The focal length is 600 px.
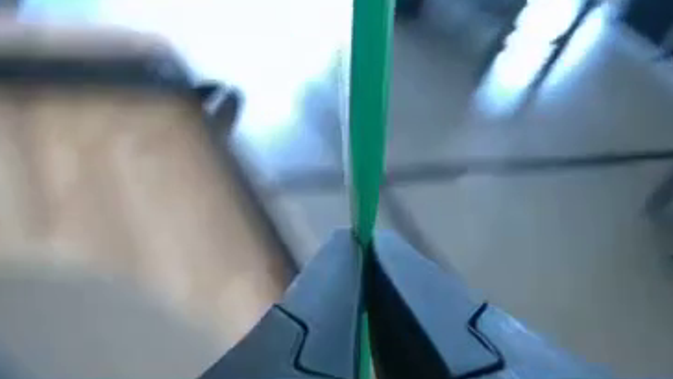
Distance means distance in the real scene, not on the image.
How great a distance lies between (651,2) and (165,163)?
467.2 centimetres

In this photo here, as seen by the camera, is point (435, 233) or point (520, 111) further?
point (520, 111)

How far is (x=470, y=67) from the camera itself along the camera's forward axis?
11.219ft

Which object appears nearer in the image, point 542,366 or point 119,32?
point 542,366

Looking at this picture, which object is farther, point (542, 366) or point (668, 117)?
point (668, 117)

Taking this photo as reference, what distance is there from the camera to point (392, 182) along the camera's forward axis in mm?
2277

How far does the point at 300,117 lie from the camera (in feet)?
7.752

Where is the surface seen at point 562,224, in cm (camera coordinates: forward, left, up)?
(250.6, -92.8, -14.1)

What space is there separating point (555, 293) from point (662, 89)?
3030mm

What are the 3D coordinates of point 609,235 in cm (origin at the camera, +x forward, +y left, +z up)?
(258.0, -114.9, -19.2)

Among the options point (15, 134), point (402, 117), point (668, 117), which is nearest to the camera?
point (15, 134)

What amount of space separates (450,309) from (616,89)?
4418 millimetres

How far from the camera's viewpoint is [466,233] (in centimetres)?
220.6

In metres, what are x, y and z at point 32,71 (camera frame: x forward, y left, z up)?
(0.638, 0.332, 0.129)

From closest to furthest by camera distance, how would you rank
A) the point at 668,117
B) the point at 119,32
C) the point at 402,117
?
1. the point at 119,32
2. the point at 402,117
3. the point at 668,117

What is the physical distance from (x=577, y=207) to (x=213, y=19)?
5.979 ft

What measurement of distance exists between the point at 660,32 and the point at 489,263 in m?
3.188

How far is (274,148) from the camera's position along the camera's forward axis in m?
2.155

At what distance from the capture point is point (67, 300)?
0.472 metres

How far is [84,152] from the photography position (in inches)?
23.58

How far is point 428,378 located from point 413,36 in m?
3.515

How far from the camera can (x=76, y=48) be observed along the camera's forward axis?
69.6 centimetres

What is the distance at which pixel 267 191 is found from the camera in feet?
2.090
